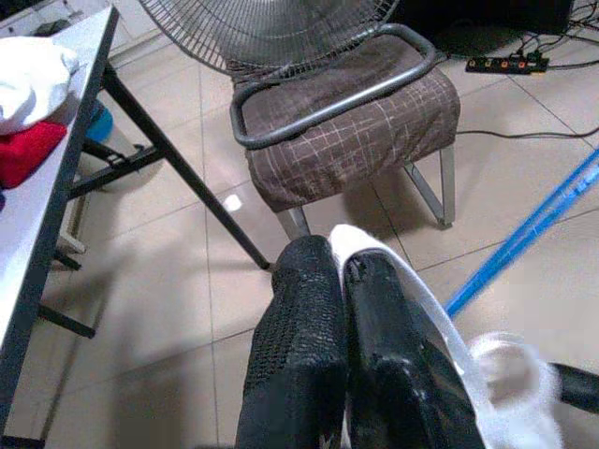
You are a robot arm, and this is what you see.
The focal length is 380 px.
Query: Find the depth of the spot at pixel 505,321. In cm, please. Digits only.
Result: 80.7
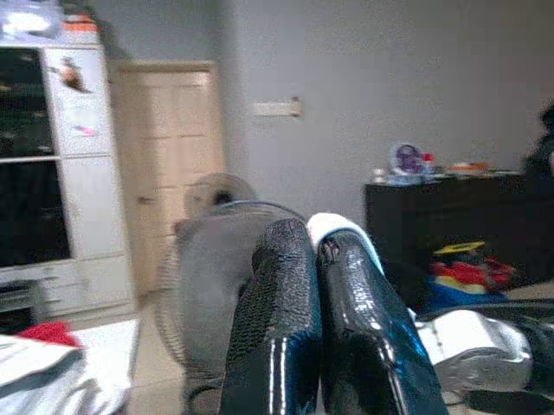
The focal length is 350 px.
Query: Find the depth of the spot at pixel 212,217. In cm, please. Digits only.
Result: 90.7
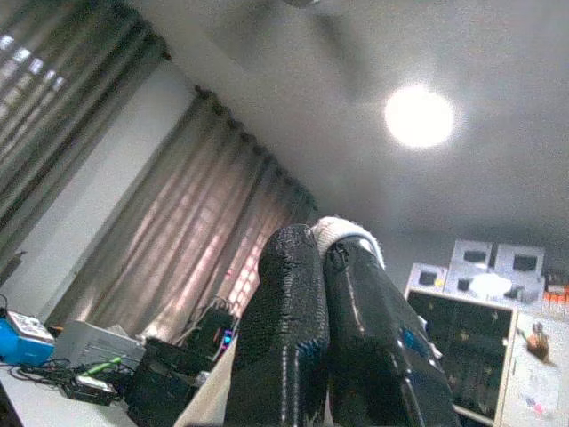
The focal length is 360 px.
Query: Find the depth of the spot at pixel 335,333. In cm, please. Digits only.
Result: 6.4
